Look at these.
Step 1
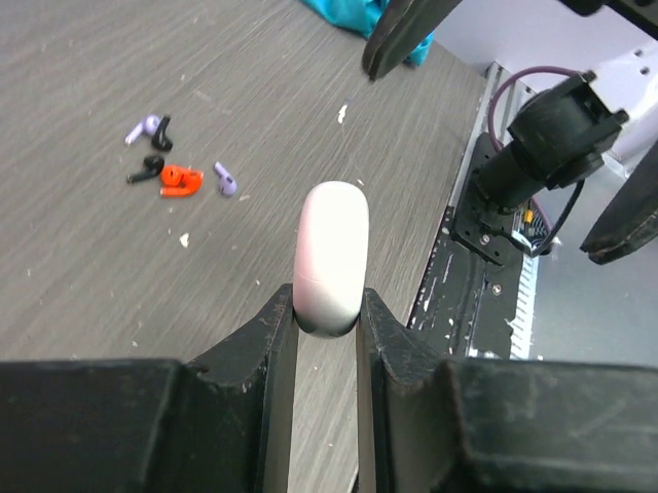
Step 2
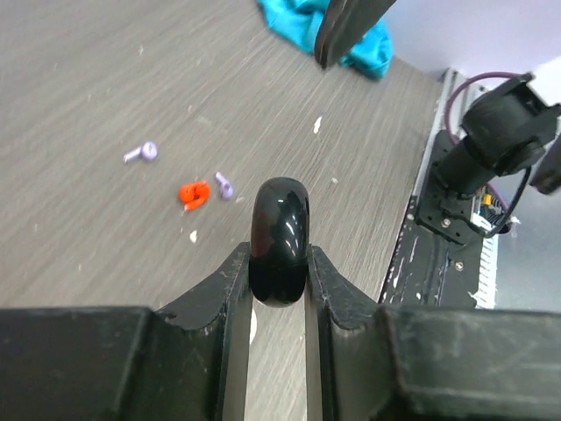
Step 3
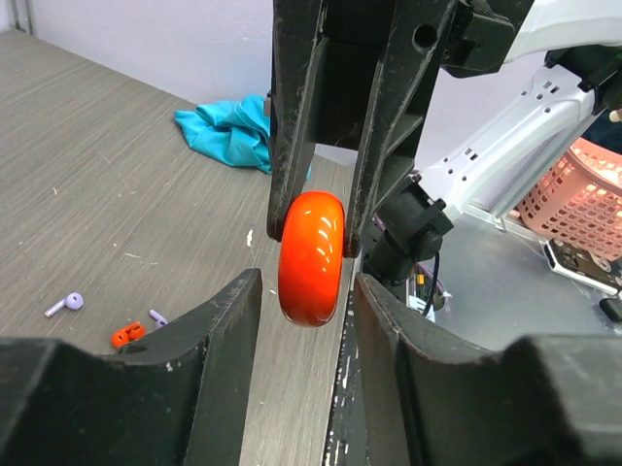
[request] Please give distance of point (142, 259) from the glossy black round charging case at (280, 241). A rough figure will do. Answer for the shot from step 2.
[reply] 22 centimetres
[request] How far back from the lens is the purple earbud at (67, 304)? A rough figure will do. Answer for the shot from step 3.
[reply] 37 centimetres
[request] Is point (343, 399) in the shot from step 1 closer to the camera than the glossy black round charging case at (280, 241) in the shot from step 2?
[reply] no
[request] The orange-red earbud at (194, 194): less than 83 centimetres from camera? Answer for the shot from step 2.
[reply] yes
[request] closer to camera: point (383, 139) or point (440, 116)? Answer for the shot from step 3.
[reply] point (383, 139)
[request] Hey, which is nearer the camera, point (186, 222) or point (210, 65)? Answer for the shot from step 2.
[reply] point (186, 222)
